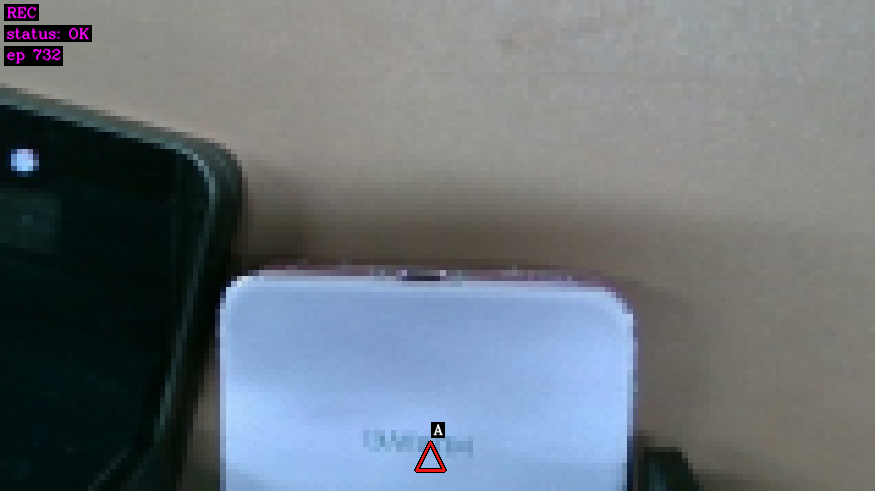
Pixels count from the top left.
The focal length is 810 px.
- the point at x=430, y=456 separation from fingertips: 3 centimetres
